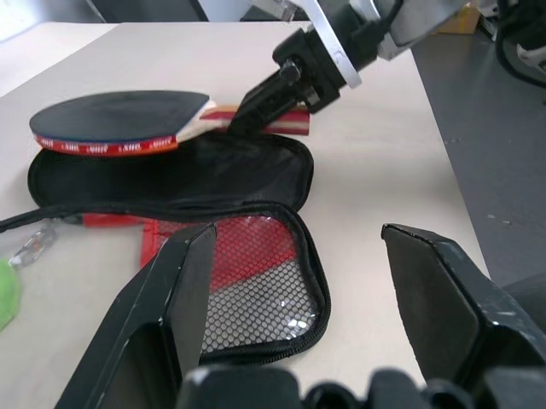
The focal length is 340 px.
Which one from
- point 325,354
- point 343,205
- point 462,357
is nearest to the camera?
point 462,357

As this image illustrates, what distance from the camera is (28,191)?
31.8cm

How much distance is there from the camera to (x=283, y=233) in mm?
246

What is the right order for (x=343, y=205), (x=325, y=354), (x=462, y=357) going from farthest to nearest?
(x=343, y=205) > (x=325, y=354) > (x=462, y=357)

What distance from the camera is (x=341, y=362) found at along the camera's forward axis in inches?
7.64

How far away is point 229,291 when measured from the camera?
216mm

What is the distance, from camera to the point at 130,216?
0.877 ft

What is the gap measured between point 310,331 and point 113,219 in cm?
17.7

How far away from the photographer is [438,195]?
0.970 feet

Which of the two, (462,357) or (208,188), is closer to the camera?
(462,357)

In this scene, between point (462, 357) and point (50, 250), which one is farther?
point (50, 250)

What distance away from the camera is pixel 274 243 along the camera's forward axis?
0.792 feet

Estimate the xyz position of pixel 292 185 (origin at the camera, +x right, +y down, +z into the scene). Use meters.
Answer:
(0.017, -0.018, 0.296)

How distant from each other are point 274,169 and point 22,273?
0.214 meters

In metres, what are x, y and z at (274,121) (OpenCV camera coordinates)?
(0.001, -0.071, 0.285)

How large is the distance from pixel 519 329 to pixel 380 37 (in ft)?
0.763

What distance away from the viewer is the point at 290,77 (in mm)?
251

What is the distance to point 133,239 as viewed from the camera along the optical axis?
0.261m

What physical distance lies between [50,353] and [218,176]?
17.7 centimetres

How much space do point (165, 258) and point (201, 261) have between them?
1.3 centimetres

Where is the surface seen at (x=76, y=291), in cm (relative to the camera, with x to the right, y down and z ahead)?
(-13.9, 6.1, 23.6)
